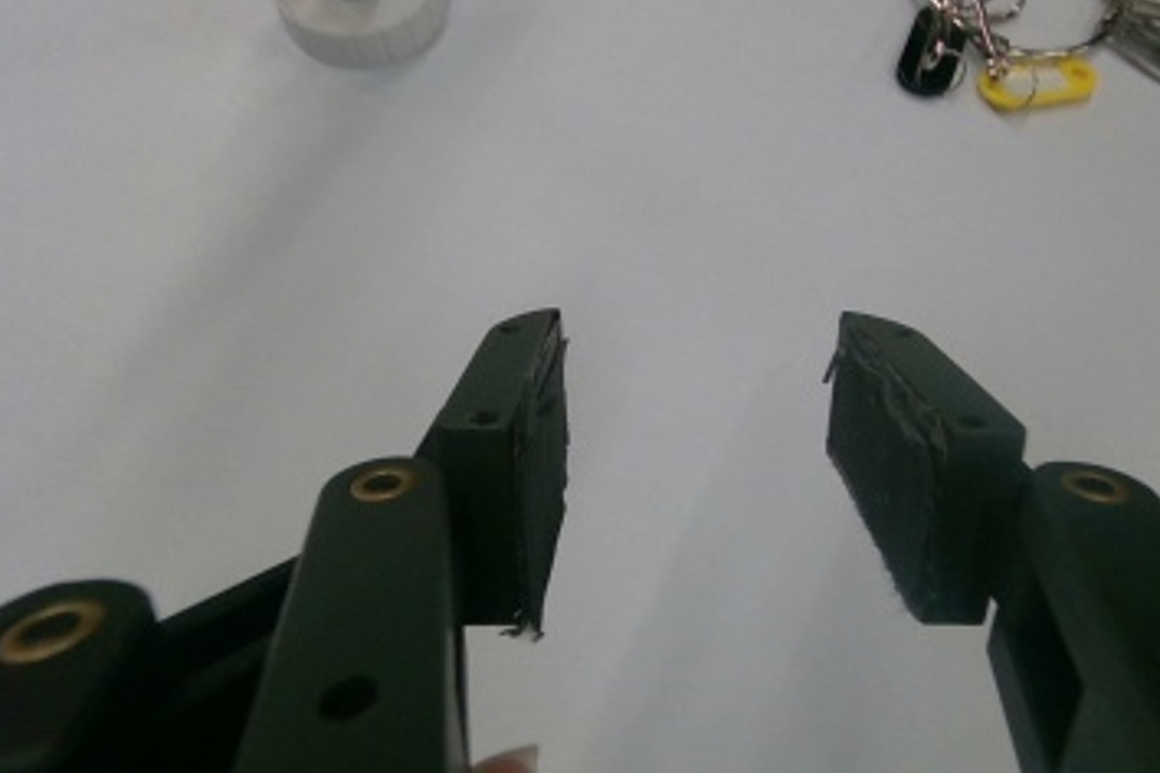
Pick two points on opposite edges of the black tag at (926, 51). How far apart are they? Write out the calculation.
Real size: about 2.1 cm
Edges: (904, 44), (957, 62)
Apparent size = sqrt((957 - 904)^2 + (62 - 44)^2) = 56 px
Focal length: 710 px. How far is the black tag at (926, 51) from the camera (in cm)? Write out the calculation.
Distance = focal length * real size / apparent size = 710 * 2.1 / 56 = 26.6 cm
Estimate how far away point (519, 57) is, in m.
0.259
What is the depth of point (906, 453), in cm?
8.7
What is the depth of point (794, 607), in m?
0.203
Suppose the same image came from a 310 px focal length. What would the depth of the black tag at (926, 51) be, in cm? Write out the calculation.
Distance = focal length * real size / apparent size = 310 * 2.1 / 56 = 11.6 cm
